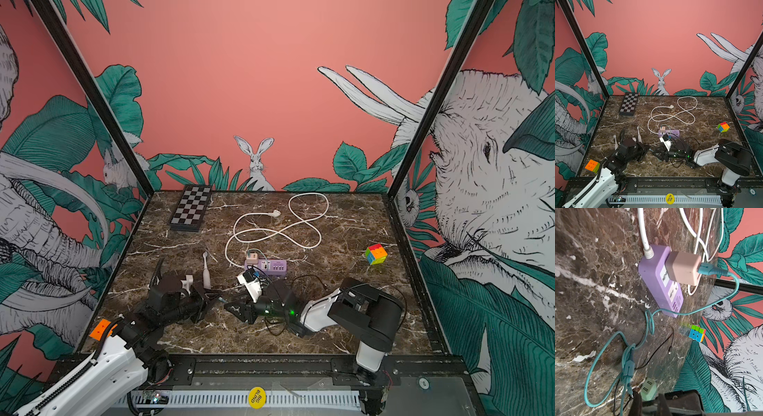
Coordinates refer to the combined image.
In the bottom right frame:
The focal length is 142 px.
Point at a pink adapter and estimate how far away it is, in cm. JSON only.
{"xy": [684, 268], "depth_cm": 19.6}
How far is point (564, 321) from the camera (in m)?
0.141
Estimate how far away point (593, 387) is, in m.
0.204
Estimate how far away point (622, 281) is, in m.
0.193
